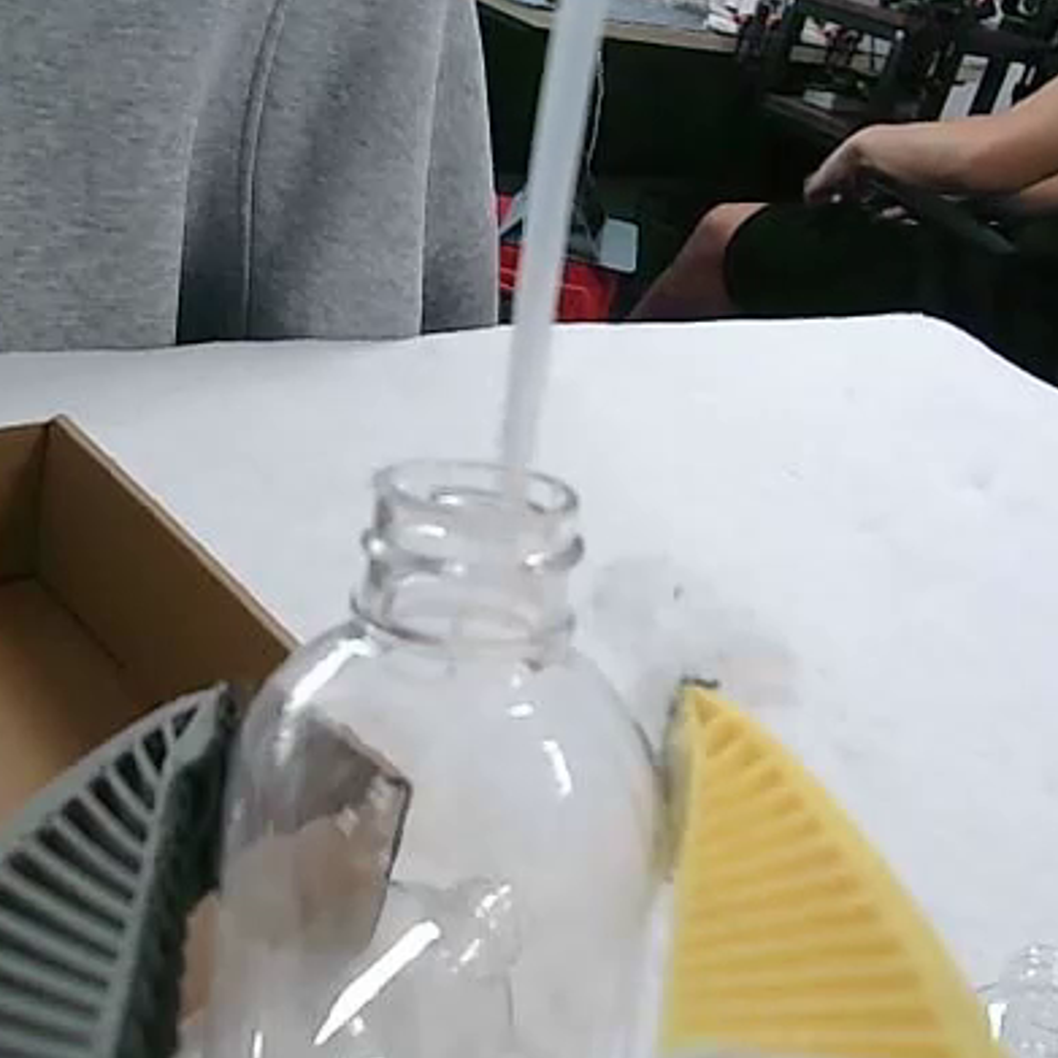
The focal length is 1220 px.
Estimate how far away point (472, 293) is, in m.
0.614
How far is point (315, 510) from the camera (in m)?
0.413
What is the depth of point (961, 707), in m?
0.378
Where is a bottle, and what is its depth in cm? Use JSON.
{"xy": [439, 853], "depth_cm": 10.3}
